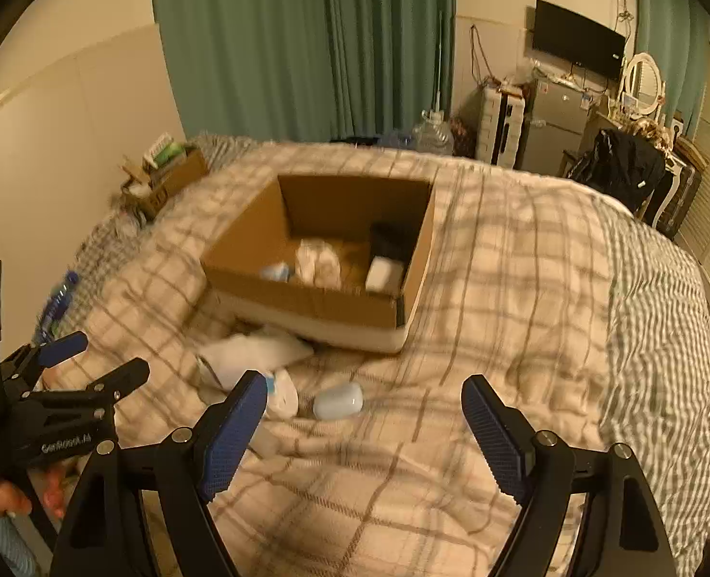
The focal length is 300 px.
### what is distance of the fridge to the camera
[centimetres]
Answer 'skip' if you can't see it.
Estimated at 127.0 cm.

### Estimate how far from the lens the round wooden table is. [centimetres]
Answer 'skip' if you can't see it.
skip

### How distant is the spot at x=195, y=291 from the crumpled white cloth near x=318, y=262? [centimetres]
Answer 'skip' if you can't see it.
Straight line: 19.9 cm.

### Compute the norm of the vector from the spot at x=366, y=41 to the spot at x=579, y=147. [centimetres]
Best guess: 157.7 cm.

